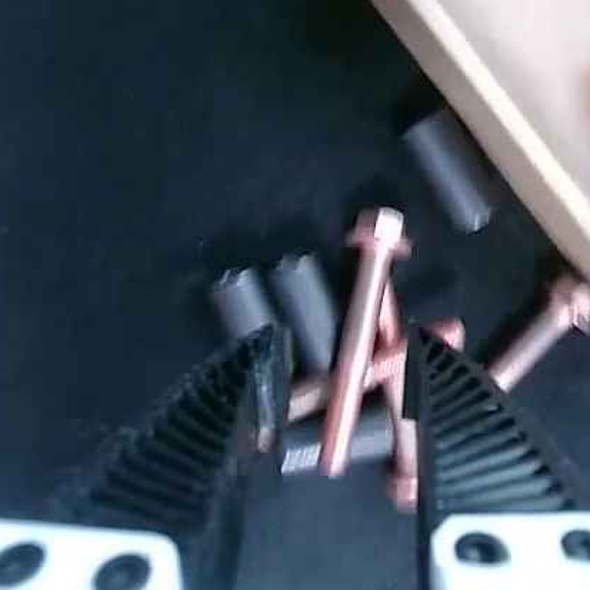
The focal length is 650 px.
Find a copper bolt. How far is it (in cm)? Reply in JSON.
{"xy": [377, 233], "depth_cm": 20.5}
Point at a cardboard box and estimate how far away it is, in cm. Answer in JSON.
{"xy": [507, 0], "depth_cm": 20.7}
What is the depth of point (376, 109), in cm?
21.4
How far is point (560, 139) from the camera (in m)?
0.214
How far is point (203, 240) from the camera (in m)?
0.215
